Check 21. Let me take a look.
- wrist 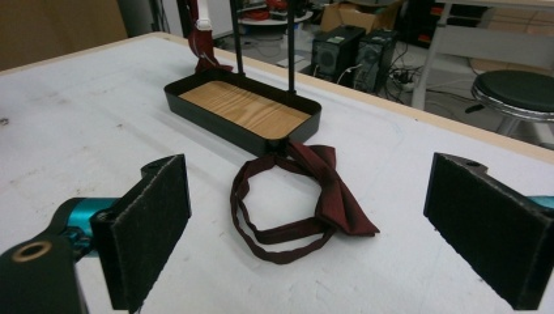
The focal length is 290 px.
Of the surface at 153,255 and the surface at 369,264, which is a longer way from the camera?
The surface at 369,264
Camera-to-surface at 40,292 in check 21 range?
About 2 inches
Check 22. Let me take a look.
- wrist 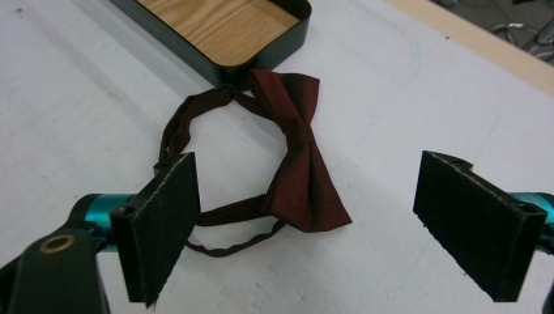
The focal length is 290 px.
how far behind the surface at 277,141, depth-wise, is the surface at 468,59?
About 2 inches
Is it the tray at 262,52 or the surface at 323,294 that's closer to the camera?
The surface at 323,294
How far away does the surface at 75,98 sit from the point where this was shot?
About 8 inches
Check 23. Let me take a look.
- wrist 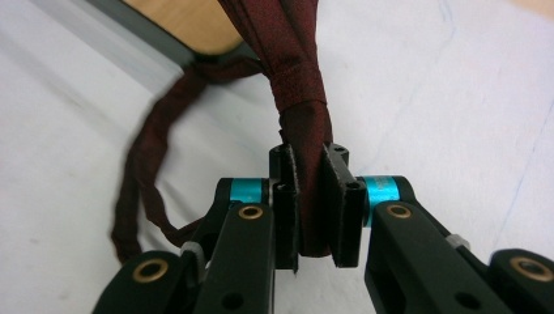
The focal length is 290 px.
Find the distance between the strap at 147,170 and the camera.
About 6 inches
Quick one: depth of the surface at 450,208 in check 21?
About 3 inches
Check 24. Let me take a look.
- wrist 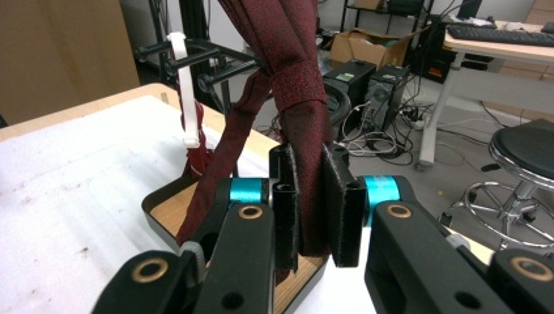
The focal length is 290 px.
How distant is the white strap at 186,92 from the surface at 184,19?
About 47 inches
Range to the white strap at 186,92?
About 10 inches
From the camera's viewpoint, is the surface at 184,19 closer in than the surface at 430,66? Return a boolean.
True
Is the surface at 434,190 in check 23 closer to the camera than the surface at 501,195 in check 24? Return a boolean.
True
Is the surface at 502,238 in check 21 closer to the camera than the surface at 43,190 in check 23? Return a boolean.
True
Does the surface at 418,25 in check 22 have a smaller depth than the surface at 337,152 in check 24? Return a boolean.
False
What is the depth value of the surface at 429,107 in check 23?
About 7 inches
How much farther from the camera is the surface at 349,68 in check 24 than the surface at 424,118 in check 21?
48 inches
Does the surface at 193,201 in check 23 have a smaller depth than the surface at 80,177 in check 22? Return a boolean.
True
